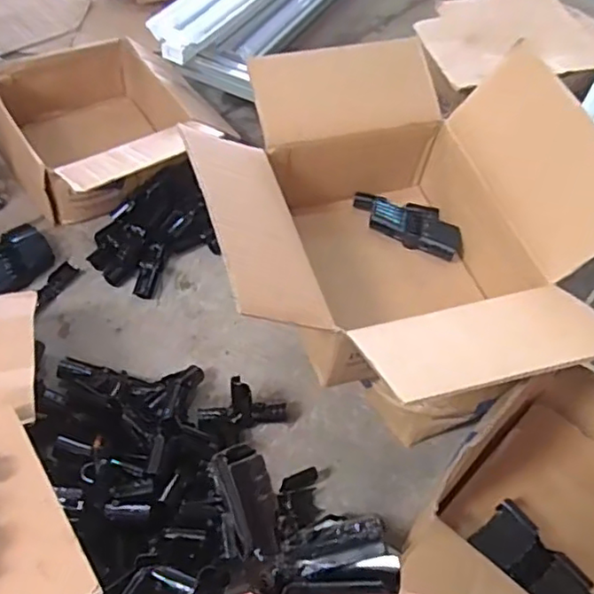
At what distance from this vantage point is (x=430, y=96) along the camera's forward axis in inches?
36.89

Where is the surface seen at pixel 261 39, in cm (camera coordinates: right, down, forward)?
(-8.5, -55.8, 143.1)

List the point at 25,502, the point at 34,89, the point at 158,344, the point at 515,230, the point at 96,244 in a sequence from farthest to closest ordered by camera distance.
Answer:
1. the point at 34,89
2. the point at 96,244
3. the point at 158,344
4. the point at 515,230
5. the point at 25,502

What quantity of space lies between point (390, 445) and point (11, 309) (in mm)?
566

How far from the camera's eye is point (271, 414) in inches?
35.78

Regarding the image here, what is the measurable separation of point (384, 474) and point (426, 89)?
0.538 meters

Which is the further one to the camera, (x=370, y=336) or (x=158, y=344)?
(x=158, y=344)

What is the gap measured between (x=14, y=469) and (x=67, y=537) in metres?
0.102

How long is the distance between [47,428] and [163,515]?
210 mm

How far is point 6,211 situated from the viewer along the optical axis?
115.2cm

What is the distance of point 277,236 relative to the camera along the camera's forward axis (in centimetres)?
76.4

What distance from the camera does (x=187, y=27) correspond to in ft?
3.954

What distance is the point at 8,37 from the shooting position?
60.22 inches

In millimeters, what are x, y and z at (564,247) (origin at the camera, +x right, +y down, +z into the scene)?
(312, -55, 799)

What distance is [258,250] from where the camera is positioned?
0.724 metres

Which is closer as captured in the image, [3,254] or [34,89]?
[3,254]

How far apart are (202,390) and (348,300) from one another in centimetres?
26.3

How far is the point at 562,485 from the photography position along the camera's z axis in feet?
2.844

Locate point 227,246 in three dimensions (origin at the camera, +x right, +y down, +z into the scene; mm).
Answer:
(-77, -53, 688)

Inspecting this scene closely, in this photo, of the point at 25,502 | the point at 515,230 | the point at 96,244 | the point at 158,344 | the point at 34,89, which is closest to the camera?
the point at 25,502

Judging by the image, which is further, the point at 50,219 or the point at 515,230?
the point at 50,219

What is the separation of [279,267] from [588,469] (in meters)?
0.506

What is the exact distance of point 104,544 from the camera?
27.21 inches
